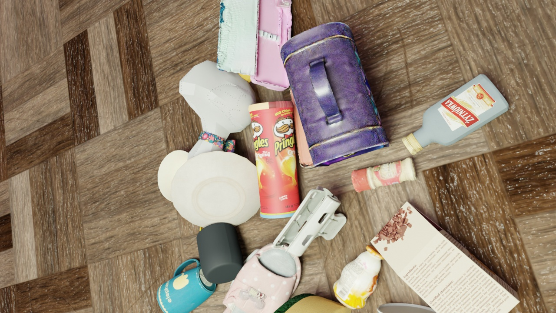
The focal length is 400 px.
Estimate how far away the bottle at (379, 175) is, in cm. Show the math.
Opposite edges: (351, 181), (414, 167)
True size parallel to the image plane ≈ 11.4 cm
Size in pixels = √((414 − 351)² + (181 − 167)²) = 65 px
Distance = focal length × true size / size in pixels = 400 × 11.4 / 65 = 70.2 cm
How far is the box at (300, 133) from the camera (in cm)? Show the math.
Opposite edges: (289, 88), (313, 167)
True size parallel to the image plane ≈ 16.3 cm
Size in pixels = √((313 − 289)² + (167 − 88)²) = 83 px
Distance = focal length × true size / size in pixels = 400 × 16.3 / 83 = 78.6 cm
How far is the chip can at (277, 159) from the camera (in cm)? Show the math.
Opposite edges: (270, 102), (281, 218)
True size parallel to the image plane ≈ 22.4 cm
Size in pixels = √((281 − 270)² + (218 − 102)²) = 117 px
Distance = focal length × true size / size in pixels = 400 × 22.4 / 117 = 76.6 cm
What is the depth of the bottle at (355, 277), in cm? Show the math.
Opposite edges: (377, 251), (342, 304)
True size parallel to the image plane ≈ 11.0 cm
Size in pixels = √((377 − 342)² + (304 − 251)²) = 64 px
Distance = focal length × true size / size in pixels = 400 × 11.0 / 64 = 68.8 cm
